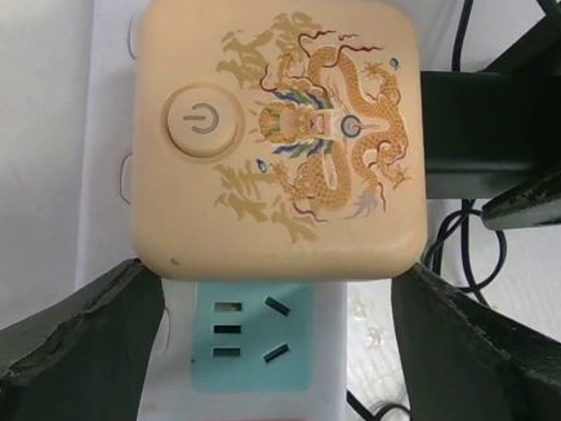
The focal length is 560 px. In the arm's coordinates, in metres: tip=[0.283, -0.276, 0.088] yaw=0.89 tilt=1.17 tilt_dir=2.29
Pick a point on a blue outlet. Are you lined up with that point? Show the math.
Blue outlet: pixel (253, 317)
Where the gripper would land if it went straight down: (273, 271)
Offset right in the image ≈ 0.000 m
Offset up in the image ≈ -0.011 m
Image right, in the arm's axes = (cos(yaw), sin(yaw)) = (cos(0.89), sin(0.89)) = (0.629, 0.777)
Image up, in the arm's axes = (-sin(yaw), cos(yaw)) = (-0.777, 0.629)
Move = offset right * image right + offset up * image up = 0.000 * (0.629, 0.777) + (-0.011) * (-0.777, 0.629) = (0.009, -0.007) m
Goal = tip + move = (0.283, -0.276) + (0.009, -0.007) = (0.292, -0.283) m
Distance to move = sqrt(0.009^2 + (-0.007)^2) = 0.011 m
Lined up (within 0.02 m)? 0.011 < 0.02, so yes
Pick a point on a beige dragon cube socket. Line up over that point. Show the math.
Beige dragon cube socket: pixel (280, 190)
Where the gripper would land if it went straight down: (273, 271)
Offset right in the image ≈ -0.014 m
Offset up in the image ≈ 0.009 m
Image right, in the arm's axes = (cos(yaw), sin(yaw)) = (cos(0.89), sin(0.89)) = (0.629, 0.777)
Image up, in the arm's axes = (-sin(yaw), cos(yaw)) = (-0.777, 0.629)
Move = offset right * image right + offset up * image up = -0.014 * (0.629, 0.777) + 0.009 * (-0.777, 0.629) = (-0.016, -0.005) m
Goal = tip + move = (0.283, -0.276) + (-0.016, -0.005) = (0.267, -0.281) m
Distance to move = sqrt((-0.016)^2 + (-0.005)^2) = 0.017 m
Already lined up (within 0.02 m)? 0.017 < 0.02, so yes
